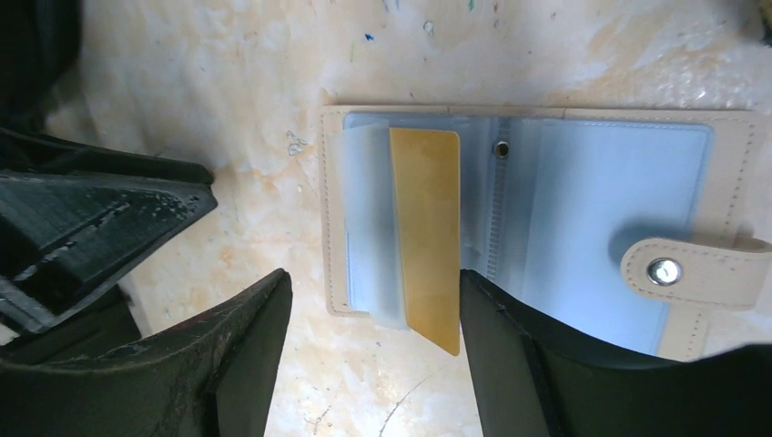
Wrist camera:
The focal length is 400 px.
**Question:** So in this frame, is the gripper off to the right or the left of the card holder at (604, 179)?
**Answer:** Left

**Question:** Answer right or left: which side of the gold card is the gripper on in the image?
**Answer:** Left

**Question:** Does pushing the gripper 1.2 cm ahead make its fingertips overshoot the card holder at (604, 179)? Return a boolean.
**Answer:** False

